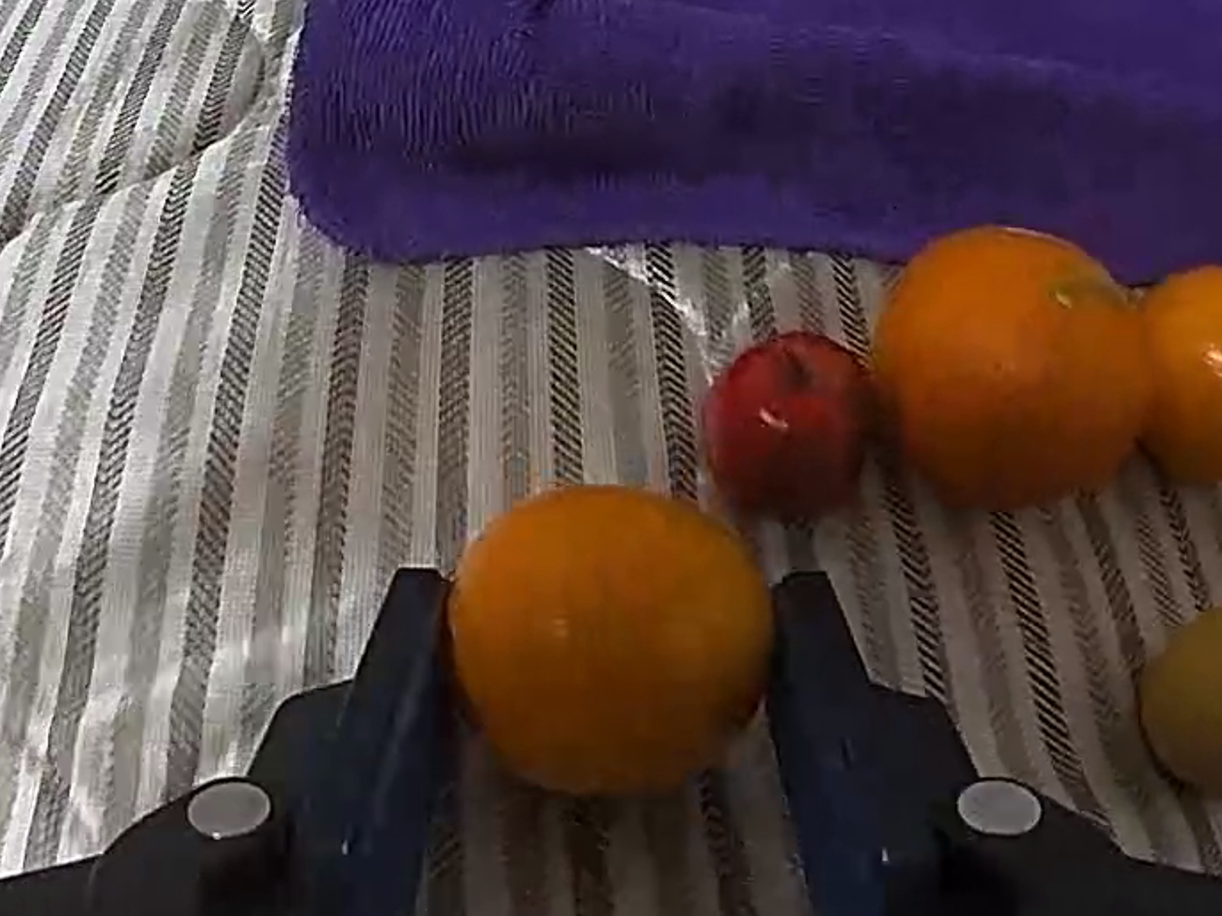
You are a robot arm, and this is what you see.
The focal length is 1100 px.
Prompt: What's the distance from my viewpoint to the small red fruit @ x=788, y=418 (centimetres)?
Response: 13.6 centimetres

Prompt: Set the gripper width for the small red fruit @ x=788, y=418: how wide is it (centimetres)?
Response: 2.2 centimetres

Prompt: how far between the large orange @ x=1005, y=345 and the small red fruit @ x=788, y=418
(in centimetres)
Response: 3.0 centimetres

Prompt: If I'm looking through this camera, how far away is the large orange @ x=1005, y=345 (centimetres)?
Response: 13.4 centimetres

